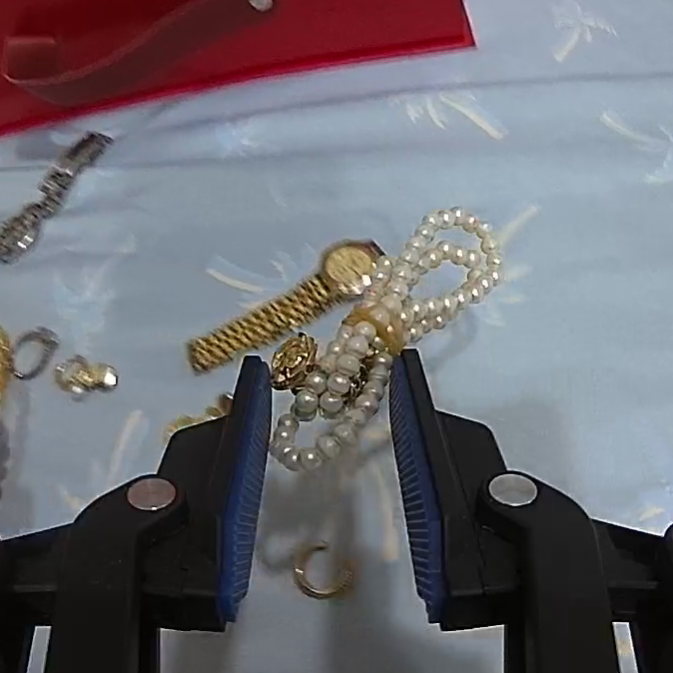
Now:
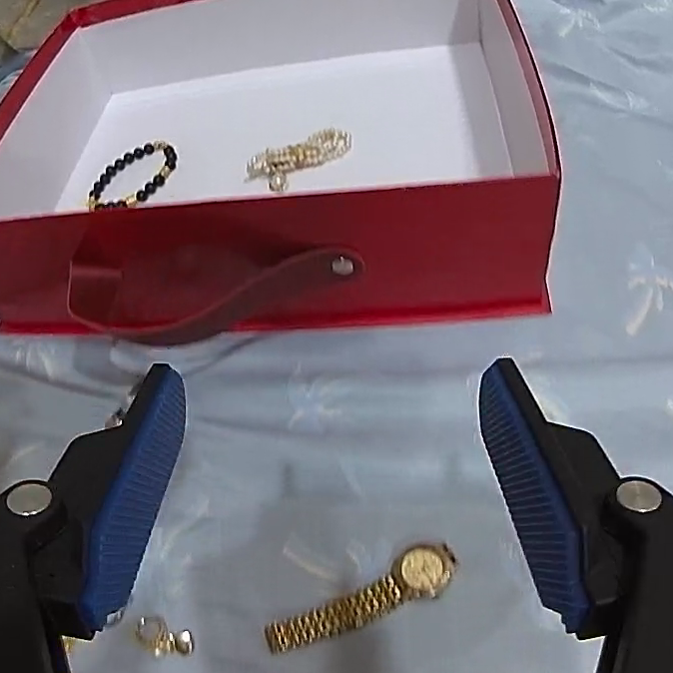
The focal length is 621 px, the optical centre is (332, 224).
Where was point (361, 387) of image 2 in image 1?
[287, 119]
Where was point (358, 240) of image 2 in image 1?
out of view
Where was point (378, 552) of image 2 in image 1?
[304, 259]
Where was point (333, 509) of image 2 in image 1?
[257, 225]
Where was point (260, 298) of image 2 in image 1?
[182, 37]
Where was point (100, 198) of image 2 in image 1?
hidden
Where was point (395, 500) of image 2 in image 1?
[321, 209]
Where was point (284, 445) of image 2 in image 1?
[210, 176]
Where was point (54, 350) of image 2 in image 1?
out of view
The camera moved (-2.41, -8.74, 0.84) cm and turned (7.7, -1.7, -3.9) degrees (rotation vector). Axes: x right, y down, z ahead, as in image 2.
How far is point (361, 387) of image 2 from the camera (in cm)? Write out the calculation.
Same point in image 1: (287, 119)
Lens distortion: small
Without the rotation = (287, 119) rotated by (-7.7, 1.7, 3.9) degrees = (310, 201)
Disparity in y = 201 - 387 = -186 px
Pixels from centre = 201 - 224 = -23 px
Depth = (focal length * move down - pixels from centre * move ahead) / disparity = (621 * (-8.74) - (-23) * 0.84) / (-186) = (-5427.54 - (-19.32)) / (-186) = -5408.22 / (-186) = 29.1 cm
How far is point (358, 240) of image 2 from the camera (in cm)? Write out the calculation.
Same point in image 1: out of view, so can't triangulate
Estimated depth ≈ 26.7 cm
